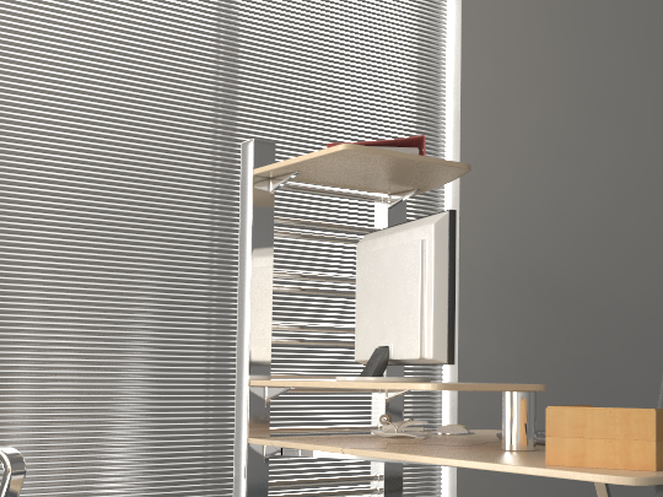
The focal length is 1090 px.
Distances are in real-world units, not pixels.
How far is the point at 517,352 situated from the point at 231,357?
4.50ft

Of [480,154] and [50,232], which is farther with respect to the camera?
[480,154]

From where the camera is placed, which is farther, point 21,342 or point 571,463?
point 21,342

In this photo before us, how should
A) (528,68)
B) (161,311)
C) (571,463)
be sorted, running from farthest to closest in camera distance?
(528,68) > (161,311) > (571,463)

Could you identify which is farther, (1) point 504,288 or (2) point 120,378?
(1) point 504,288

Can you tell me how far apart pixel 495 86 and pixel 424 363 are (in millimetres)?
2374

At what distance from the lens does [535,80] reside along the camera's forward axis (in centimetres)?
494

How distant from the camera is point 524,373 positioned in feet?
15.6

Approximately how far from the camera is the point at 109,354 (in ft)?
12.4

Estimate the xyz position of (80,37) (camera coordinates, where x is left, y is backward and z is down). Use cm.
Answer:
(85, -384, -72)

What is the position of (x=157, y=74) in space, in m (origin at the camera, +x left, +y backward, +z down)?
(0.61, -3.99, -0.62)

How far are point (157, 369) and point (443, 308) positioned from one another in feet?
5.17

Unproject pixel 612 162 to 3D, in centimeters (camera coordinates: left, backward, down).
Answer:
(-135, -517, -42)

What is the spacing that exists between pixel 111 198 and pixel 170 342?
0.54 m

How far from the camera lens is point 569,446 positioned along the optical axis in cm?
207

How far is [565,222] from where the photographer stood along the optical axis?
4.96 meters

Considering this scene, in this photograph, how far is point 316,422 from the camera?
4216 millimetres

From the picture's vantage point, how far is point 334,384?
104 inches

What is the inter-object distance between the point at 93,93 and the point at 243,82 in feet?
1.94

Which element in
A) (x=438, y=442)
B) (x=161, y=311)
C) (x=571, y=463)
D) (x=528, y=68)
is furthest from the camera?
(x=528, y=68)

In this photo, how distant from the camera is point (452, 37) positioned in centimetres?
475

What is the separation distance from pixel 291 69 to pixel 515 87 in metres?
1.12

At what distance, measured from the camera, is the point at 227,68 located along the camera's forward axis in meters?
4.14
